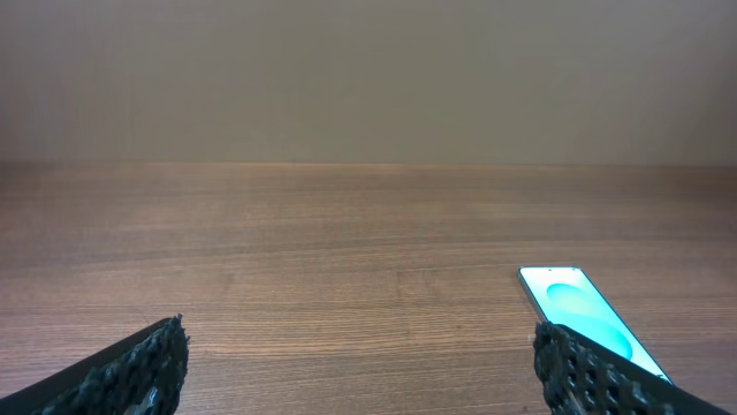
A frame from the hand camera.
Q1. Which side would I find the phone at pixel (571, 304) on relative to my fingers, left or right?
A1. Right.

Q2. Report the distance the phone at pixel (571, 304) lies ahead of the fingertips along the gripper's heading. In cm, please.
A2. 20.4 centimetres.

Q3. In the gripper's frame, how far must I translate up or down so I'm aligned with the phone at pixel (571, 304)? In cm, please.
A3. Down 16.3 centimetres.

